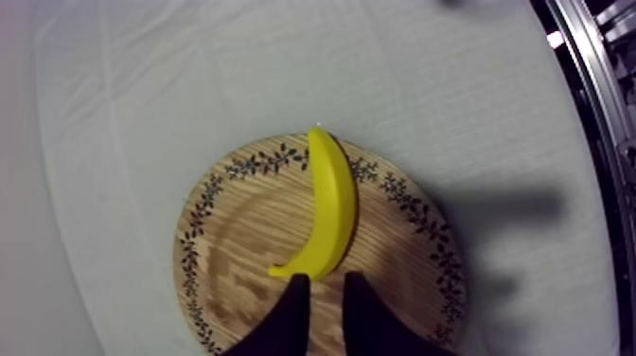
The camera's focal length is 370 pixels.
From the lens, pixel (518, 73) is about 271 mm away.
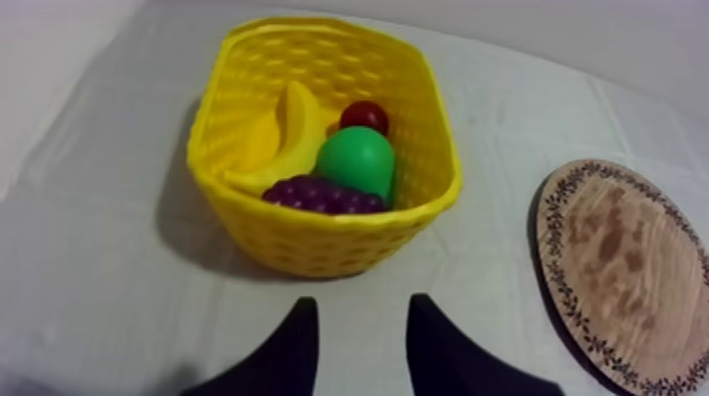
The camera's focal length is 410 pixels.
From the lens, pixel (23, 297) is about 261 mm away.
